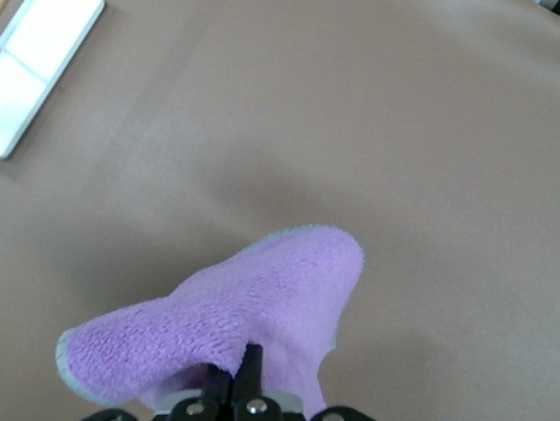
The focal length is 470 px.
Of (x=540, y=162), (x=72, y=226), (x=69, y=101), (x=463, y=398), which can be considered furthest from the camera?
(x=69, y=101)

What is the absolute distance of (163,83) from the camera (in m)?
0.55

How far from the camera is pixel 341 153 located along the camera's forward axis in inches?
19.37

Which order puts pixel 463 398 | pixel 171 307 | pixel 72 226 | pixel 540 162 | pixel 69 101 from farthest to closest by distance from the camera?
pixel 69 101, pixel 72 226, pixel 540 162, pixel 463 398, pixel 171 307

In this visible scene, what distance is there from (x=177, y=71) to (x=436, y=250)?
35.2 cm

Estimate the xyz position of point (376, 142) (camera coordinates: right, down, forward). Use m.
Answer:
(0.100, -0.071, 0.488)

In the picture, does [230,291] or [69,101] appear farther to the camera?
[69,101]

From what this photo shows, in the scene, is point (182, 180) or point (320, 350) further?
point (182, 180)

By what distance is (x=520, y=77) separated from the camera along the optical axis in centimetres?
47.8

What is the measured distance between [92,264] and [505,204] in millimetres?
434

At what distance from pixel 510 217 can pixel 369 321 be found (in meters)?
0.17

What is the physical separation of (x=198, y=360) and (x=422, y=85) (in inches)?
16.87

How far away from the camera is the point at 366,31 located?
1.697 feet

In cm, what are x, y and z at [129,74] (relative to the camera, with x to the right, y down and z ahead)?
(-18.3, -16.6, 55.7)

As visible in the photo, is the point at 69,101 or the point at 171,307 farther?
the point at 69,101

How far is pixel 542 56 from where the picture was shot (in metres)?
0.48

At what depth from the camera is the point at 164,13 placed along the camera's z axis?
0.57 m

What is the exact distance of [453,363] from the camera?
432mm

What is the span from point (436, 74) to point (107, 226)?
0.40 meters

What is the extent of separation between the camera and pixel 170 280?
49.1 cm

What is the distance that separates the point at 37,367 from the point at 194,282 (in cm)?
41.2

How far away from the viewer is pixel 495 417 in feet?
1.37

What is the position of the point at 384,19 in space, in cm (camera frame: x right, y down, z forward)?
(11.7, -21.3, 51.7)
